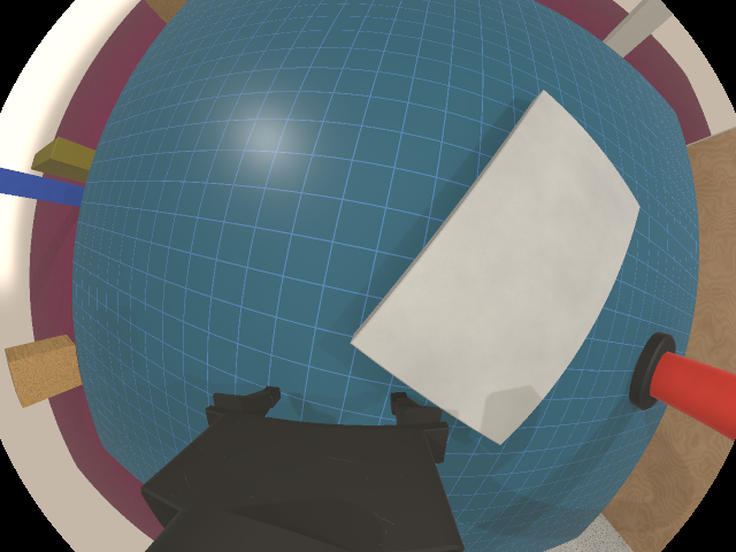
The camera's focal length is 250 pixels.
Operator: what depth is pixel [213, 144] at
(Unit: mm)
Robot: 152 millimeters
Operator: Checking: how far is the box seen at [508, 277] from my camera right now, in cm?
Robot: 12.5 centimeters
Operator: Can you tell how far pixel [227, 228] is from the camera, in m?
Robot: 0.153 meters
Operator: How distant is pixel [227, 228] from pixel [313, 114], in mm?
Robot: 100 millimeters
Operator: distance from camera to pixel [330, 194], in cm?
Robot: 14.9 centimeters
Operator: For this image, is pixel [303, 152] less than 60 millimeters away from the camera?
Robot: no
